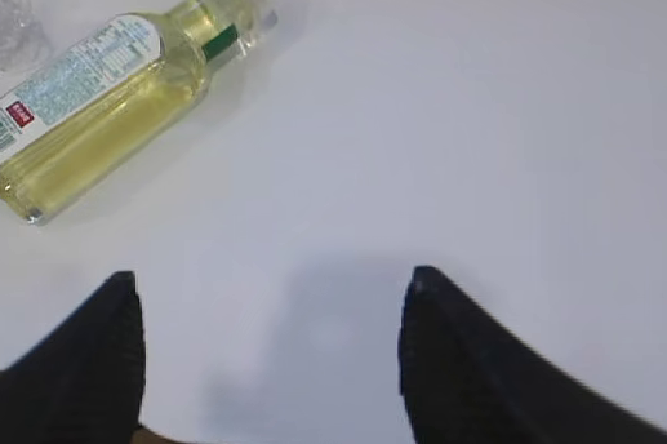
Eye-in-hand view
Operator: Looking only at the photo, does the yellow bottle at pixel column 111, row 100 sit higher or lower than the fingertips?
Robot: higher
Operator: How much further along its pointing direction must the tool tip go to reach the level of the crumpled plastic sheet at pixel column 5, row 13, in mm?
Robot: 354
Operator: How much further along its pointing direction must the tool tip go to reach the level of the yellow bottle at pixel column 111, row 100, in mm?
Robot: 241
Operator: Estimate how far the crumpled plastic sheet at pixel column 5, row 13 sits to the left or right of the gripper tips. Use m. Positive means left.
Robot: +0.178
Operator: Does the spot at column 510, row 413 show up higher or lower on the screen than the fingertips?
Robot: lower
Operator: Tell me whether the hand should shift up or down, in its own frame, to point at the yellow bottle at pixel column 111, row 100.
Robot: down
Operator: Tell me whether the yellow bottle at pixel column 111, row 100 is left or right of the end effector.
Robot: left
